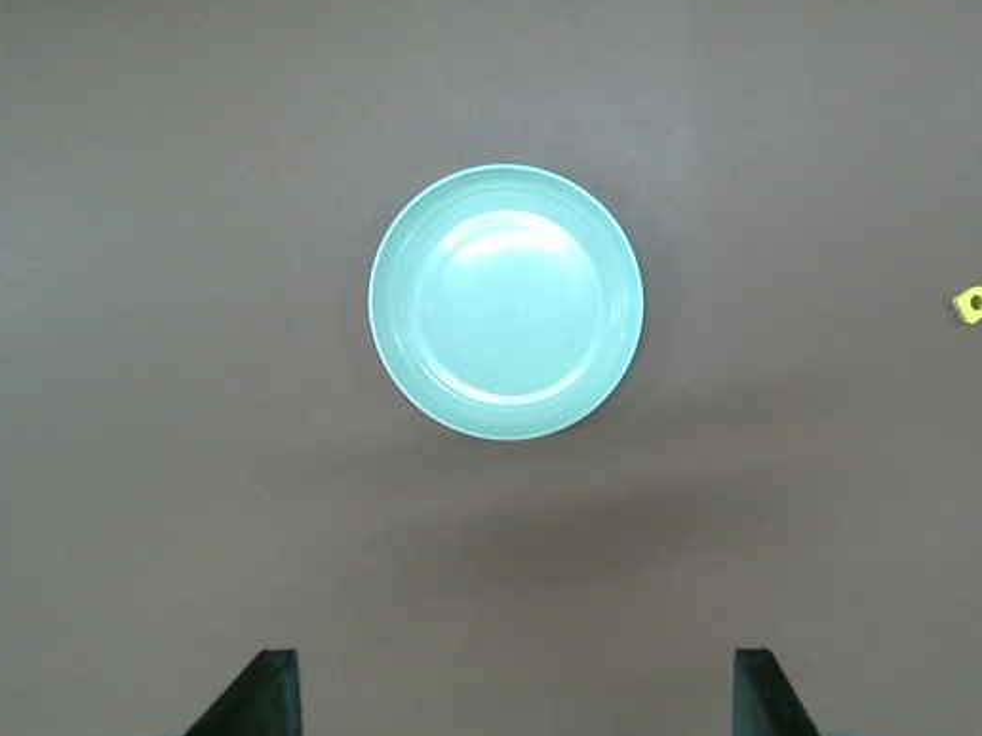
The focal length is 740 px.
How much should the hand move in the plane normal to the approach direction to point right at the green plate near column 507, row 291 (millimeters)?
33 millimeters to the left, 98 millimeters up
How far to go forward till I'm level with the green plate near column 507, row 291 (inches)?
15.4 inches
